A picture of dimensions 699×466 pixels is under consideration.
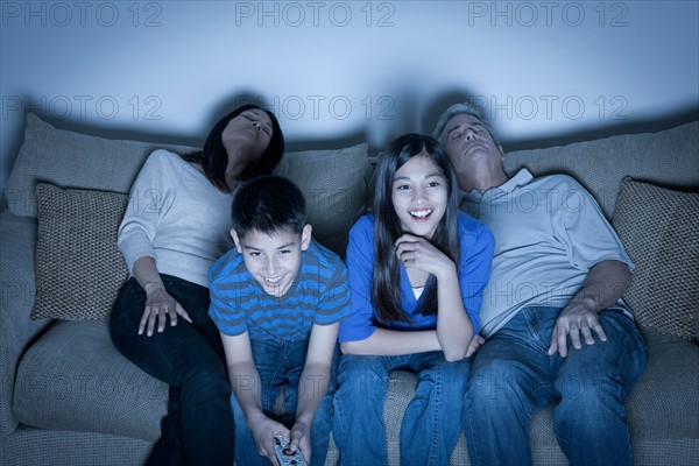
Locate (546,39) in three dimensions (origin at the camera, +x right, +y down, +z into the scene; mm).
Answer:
(748, -735, 2629)

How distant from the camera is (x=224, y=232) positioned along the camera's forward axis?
7.06 ft

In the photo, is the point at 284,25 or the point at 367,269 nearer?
the point at 367,269

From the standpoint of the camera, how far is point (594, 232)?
205cm

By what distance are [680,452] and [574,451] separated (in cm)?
37

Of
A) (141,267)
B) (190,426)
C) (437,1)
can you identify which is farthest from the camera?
(437,1)

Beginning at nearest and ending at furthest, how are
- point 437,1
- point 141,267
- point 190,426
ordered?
point 190,426, point 141,267, point 437,1

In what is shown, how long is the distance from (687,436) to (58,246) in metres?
1.84

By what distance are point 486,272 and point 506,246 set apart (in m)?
0.27

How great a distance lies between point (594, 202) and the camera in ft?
6.98

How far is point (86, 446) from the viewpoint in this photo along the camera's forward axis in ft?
6.30

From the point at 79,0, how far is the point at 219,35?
563 mm

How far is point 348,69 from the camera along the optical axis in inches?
105

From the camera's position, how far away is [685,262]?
2.00 metres

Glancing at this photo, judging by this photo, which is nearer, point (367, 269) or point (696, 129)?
point (367, 269)

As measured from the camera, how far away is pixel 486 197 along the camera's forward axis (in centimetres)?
219

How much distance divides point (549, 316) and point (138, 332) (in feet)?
3.73

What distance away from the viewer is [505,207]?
215cm

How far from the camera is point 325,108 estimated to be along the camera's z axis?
2719 millimetres

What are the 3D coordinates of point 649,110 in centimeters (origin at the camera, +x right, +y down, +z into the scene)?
(116, -48, 268)

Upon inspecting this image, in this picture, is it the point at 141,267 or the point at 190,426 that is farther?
the point at 141,267

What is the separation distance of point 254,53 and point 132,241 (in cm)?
98

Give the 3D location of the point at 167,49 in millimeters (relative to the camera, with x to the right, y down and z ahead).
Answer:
(-703, -707, 2674)
